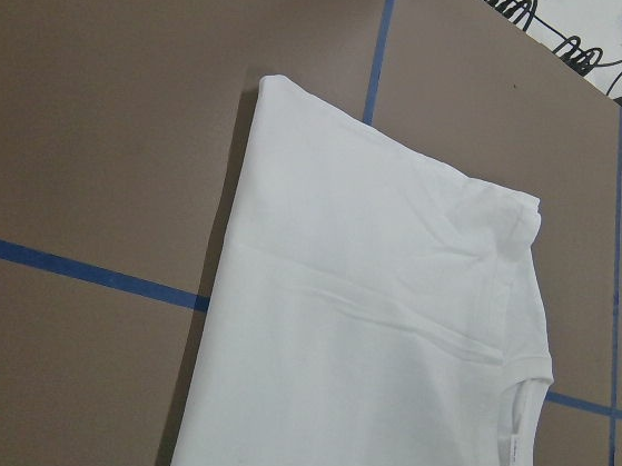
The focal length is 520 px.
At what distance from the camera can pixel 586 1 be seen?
900mm

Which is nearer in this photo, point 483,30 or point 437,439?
point 437,439

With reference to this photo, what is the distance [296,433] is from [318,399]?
0.028 meters

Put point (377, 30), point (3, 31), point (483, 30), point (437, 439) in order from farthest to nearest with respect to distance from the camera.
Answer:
1. point (483, 30)
2. point (377, 30)
3. point (437, 439)
4. point (3, 31)

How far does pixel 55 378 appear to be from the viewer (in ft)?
0.968

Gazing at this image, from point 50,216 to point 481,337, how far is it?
0.375m

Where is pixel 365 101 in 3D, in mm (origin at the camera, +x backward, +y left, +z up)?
(-455, -48, 116)

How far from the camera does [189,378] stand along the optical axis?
13.24 inches

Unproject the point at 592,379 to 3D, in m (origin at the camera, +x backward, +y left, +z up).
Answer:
(-0.573, -0.311, -0.163)

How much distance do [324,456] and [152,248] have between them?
19.3 cm

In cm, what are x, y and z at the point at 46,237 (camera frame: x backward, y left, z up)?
(-30.4, 15.5, -0.3)

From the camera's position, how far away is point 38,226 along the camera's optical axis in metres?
0.302

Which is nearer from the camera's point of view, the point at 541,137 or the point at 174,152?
the point at 174,152

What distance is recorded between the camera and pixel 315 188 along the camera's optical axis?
40.9 cm

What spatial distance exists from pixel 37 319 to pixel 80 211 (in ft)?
0.222

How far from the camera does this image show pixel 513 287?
520mm

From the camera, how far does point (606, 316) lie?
60.7cm

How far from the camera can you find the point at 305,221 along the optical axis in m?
0.399

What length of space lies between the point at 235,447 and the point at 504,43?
50.4cm

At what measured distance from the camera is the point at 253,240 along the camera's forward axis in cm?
37.2

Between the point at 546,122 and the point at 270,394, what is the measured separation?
455 mm

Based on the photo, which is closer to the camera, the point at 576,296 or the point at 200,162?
the point at 200,162

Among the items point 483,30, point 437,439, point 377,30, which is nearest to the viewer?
point 437,439
